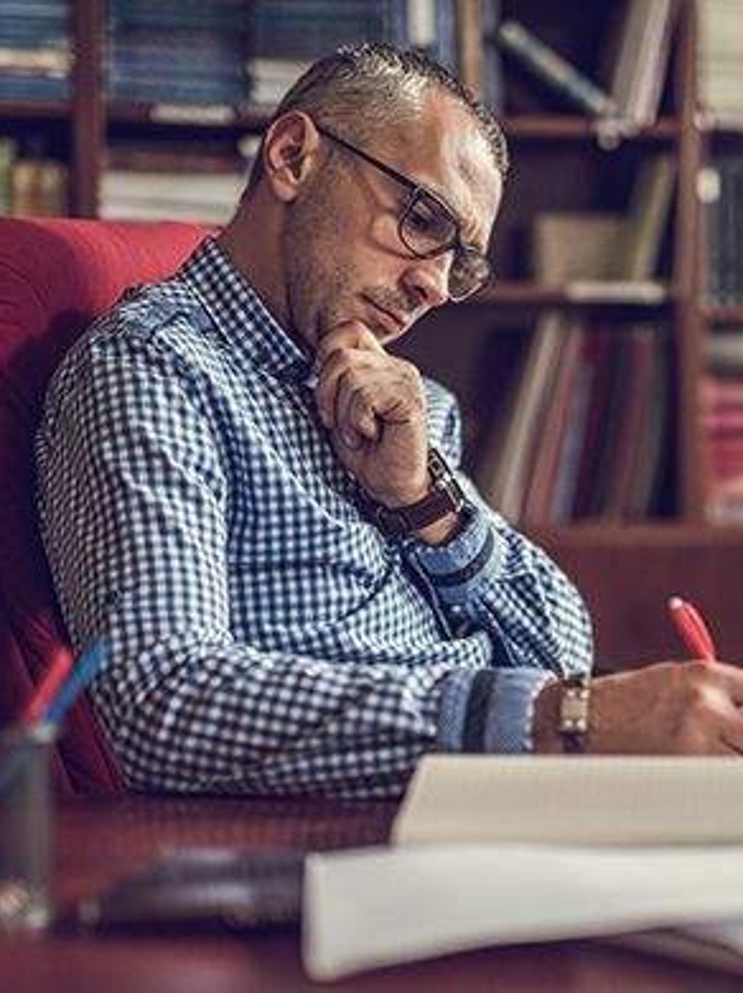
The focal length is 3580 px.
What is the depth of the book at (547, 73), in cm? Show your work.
Edge pixels: (497, 26), (610, 114)
True span ≈ 23.4 cm
Apparent span = √((610 − 497)² + (114 − 26)²) = 143 px
Depth = focal length × true span ÷ apparent span = 3580 × 23.4 ÷ 143 = 585.8 cm
